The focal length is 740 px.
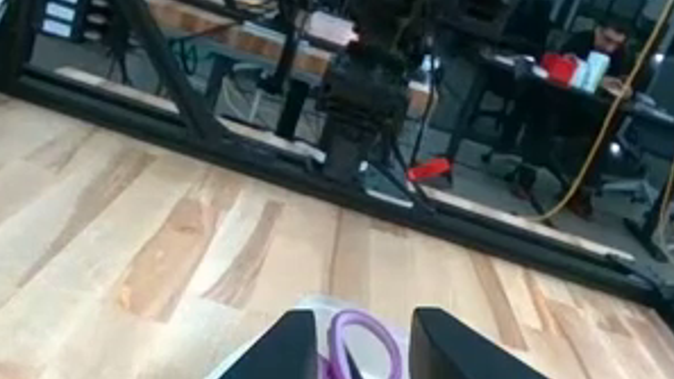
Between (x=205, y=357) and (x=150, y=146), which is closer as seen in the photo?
(x=205, y=357)

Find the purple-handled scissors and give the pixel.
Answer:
(361, 371)

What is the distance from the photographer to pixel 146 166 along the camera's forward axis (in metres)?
0.67

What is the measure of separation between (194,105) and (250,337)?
1.109 ft

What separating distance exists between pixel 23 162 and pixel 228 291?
0.729 feet

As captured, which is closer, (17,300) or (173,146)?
(17,300)

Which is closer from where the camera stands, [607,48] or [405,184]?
[405,184]

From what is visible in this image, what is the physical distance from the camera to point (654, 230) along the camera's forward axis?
4017mm

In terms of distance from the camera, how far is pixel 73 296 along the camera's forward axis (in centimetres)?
43.4

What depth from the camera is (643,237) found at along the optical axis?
13.213 ft

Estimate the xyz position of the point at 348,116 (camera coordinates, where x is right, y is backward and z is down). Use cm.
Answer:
(1.0, -72.1, -7.0)

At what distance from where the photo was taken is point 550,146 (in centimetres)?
404.2

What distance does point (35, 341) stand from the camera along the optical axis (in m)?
0.38

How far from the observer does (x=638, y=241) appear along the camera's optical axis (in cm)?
401.4

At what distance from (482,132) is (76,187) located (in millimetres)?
3662

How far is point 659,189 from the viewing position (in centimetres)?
418.9

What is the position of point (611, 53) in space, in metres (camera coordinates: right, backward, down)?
(1.517, -4.172, -0.751)

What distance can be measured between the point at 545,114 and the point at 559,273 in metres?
3.40
